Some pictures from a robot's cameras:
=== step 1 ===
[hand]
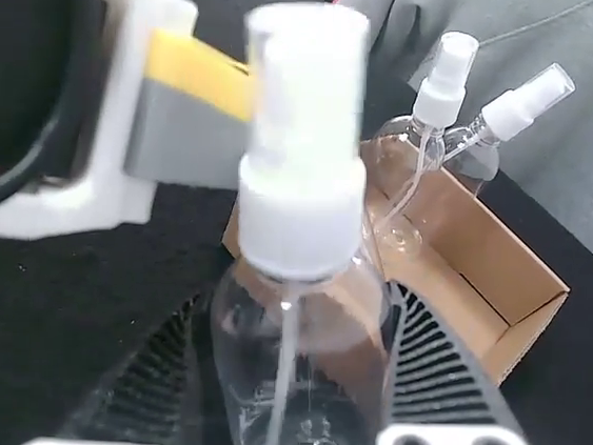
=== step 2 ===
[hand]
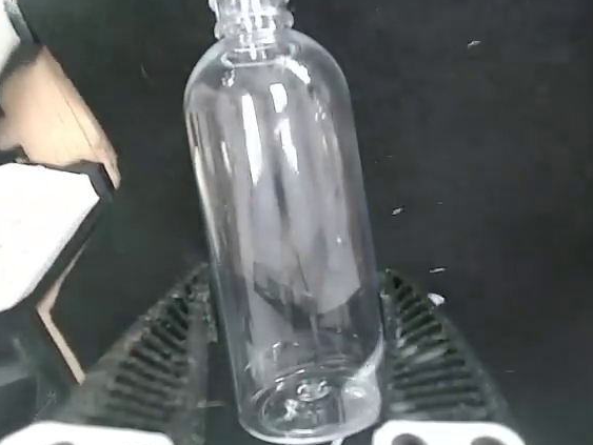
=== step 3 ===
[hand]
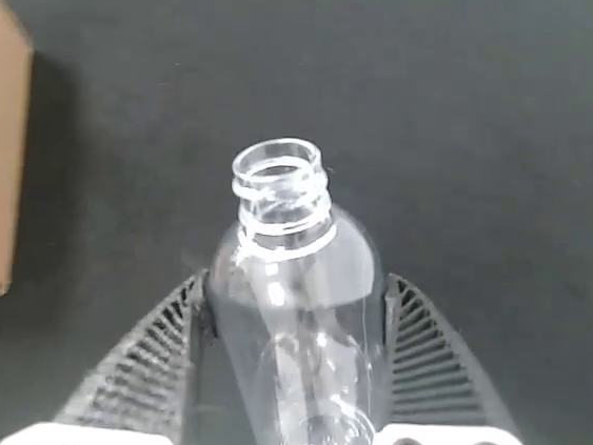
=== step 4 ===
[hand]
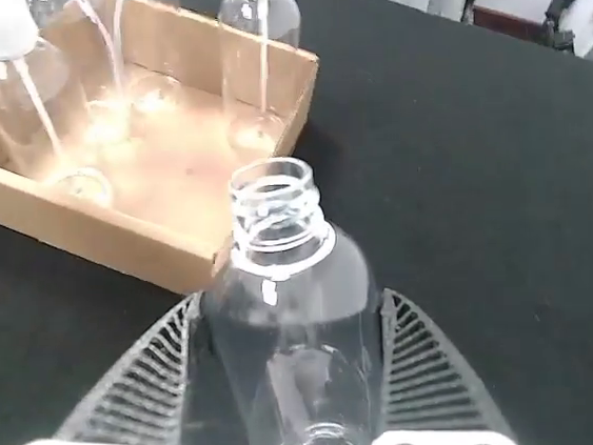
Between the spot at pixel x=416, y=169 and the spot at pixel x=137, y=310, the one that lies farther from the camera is the spot at pixel x=416, y=169.
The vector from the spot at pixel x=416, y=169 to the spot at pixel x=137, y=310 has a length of 17.9 cm.
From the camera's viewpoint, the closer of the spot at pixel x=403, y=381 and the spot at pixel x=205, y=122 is the spot at pixel x=403, y=381.
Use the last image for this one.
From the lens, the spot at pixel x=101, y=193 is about 26.3 cm away.
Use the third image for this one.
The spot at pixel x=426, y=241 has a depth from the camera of 25.5 cm.
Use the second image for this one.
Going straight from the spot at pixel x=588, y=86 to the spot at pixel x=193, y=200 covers 13.6 cm.
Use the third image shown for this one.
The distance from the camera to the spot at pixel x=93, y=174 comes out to 26.1 cm.
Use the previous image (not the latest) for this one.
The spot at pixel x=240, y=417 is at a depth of 22.3 cm.
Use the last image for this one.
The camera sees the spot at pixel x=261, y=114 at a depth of 26.9 cm.
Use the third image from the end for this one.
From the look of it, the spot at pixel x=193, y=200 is 16.9 cm from the camera.
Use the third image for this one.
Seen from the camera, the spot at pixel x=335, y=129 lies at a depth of 27.6 cm.
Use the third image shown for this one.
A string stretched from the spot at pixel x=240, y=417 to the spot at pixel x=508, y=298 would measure 14.6 cm.
